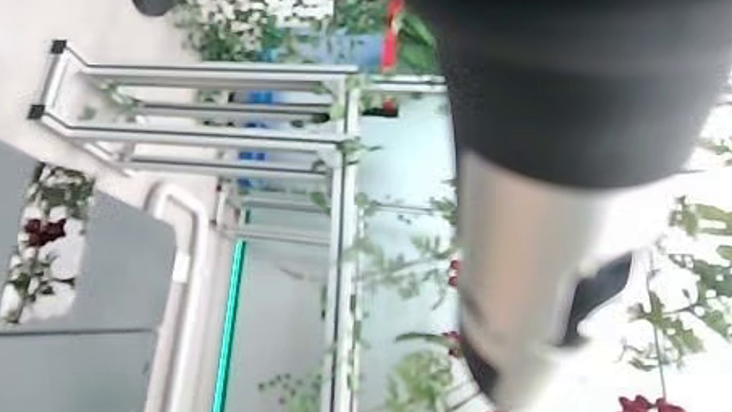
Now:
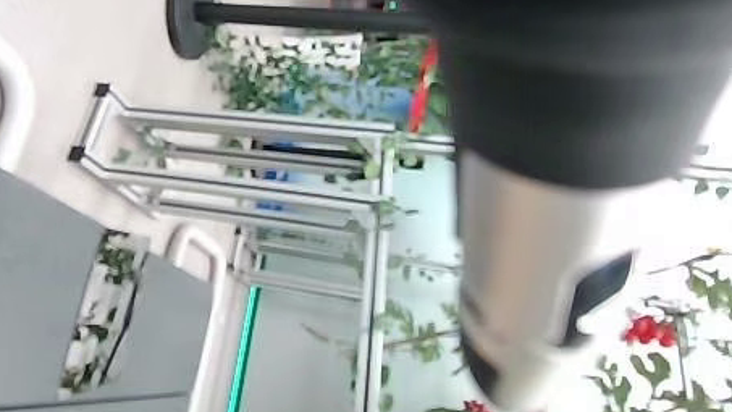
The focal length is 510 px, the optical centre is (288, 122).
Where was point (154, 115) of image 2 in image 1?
[117, 70]
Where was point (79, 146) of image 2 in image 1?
[40, 104]
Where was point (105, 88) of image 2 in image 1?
[62, 44]
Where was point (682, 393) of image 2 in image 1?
[642, 303]
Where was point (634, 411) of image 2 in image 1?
hidden
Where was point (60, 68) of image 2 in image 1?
[10, 23]
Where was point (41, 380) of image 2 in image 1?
out of view
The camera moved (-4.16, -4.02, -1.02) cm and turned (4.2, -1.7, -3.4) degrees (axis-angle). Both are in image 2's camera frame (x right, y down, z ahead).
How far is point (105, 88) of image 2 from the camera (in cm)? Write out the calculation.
Match in image 1: (62, 44)
Lens distortion: small
Corrected for the turn = (62, 44) rotated by (-4.2, 1.7, 3.4) degrees = (86, 70)
Parallax in x = 86 - 105 = -19 px
Pixels from centre = 86 - 288 = -202 px
Depth = (focal length · move right - pixels from centre · move ahead) / parallax = (510 · (-4.16) - (-202) · (-1.02)) / (-19) = (-2121.6 - 206.04) / (-19) = -2327.64 / (-19) = 122.5 cm
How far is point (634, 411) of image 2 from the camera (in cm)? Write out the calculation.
Match in image 1: hidden, so can't triangulate
Estimated depth ≈ 93.6 cm
